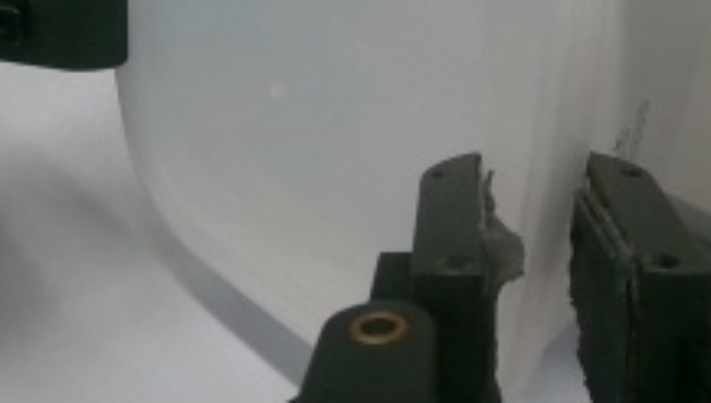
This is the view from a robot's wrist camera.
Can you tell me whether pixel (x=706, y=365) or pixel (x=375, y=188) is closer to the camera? pixel (x=706, y=365)
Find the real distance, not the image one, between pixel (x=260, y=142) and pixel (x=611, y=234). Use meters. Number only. 0.105
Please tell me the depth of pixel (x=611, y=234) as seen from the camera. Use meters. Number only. 0.081
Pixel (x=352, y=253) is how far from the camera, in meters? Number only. 0.161
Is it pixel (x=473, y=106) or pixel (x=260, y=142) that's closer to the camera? pixel (x=473, y=106)
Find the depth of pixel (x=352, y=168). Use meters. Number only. 0.149
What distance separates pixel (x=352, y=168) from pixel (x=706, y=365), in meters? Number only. 0.093
